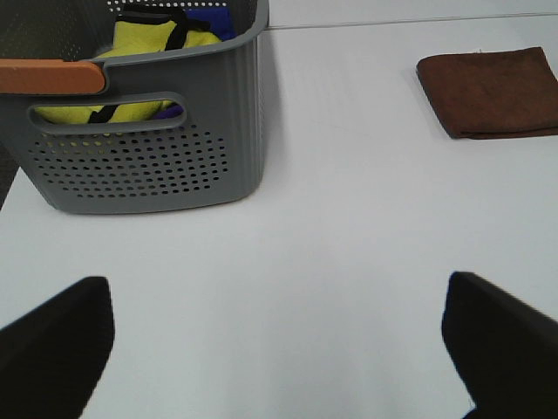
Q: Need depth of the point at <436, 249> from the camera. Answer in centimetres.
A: 40.2
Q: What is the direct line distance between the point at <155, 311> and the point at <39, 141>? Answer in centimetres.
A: 16.7
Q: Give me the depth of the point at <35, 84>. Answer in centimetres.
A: 29.3
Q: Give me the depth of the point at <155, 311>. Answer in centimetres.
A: 36.9
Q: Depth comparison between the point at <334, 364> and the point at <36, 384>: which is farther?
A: point at <334, 364>
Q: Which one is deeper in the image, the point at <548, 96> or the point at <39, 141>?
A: point at <548, 96>
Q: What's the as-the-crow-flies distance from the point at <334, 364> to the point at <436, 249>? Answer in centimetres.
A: 14.6
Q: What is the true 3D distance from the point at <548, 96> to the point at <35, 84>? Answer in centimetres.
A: 53.4
